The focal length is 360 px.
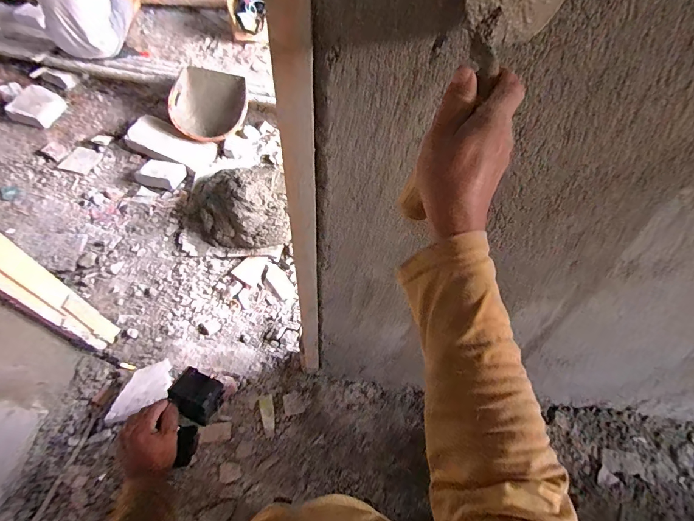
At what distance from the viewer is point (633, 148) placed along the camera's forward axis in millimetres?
407

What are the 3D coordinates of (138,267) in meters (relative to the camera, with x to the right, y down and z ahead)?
(-0.940, 0.031, 1.626)

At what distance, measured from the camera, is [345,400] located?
130.7cm

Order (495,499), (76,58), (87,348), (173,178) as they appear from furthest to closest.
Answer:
(76,58) > (173,178) > (87,348) > (495,499)

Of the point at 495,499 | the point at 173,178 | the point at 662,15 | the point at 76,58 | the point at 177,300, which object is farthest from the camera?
the point at 76,58

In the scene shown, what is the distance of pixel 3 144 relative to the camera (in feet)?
6.17

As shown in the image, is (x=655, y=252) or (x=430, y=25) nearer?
(x=430, y=25)

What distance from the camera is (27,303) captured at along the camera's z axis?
3.372 feet

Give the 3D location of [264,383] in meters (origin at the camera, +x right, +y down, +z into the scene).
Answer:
(-0.314, 0.466, 1.367)

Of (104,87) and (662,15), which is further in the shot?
(104,87)

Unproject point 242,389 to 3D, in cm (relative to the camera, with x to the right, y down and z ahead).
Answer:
(-39.2, 48.5, 135.7)

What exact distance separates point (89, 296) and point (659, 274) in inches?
72.64

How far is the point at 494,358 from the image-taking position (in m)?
0.27

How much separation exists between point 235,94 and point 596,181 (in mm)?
2132

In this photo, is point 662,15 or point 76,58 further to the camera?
point 76,58

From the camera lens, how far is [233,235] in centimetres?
167.1

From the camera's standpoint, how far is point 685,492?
1205 mm

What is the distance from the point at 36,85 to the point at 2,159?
1.578 ft

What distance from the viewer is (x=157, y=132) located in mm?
1947

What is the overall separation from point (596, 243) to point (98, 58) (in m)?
2.63

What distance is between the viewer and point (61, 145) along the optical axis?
76.80 inches

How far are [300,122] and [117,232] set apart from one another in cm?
163.1

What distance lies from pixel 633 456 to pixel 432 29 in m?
1.55
